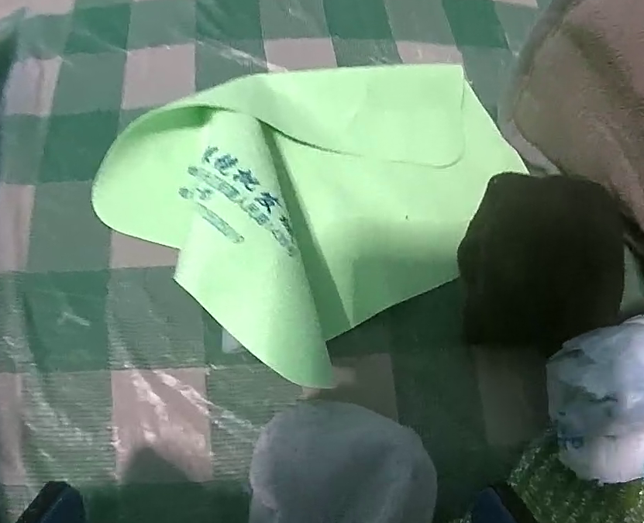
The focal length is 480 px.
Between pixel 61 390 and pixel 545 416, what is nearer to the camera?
pixel 61 390

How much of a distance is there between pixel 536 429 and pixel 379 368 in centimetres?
6.2

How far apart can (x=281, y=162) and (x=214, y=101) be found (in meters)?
0.033

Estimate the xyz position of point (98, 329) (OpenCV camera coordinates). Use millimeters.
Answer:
(-70, 20, 137)

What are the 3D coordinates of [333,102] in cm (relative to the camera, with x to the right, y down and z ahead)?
(0.6, -6.4, 18.4)

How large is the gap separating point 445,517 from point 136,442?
0.332ft

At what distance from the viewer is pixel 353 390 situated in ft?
0.482

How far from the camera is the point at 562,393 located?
119 millimetres

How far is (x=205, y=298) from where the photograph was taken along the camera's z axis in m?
0.122

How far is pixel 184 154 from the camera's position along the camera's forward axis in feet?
0.531

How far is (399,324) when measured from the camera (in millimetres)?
157

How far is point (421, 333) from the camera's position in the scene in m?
0.157

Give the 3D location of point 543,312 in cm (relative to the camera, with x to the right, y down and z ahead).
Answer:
(6.8, 1.3, 13.3)

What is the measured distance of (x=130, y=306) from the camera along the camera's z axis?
0.143 m

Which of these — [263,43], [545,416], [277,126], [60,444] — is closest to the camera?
[60,444]

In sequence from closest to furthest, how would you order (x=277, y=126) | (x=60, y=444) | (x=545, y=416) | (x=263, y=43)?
(x=60, y=444) < (x=545, y=416) < (x=277, y=126) < (x=263, y=43)

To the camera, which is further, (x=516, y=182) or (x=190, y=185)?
(x=190, y=185)

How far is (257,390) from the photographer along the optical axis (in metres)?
0.141

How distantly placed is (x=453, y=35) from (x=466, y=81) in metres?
0.029

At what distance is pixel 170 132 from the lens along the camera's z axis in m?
0.162

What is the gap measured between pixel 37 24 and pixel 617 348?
0.265m

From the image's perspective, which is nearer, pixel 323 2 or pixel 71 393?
pixel 71 393
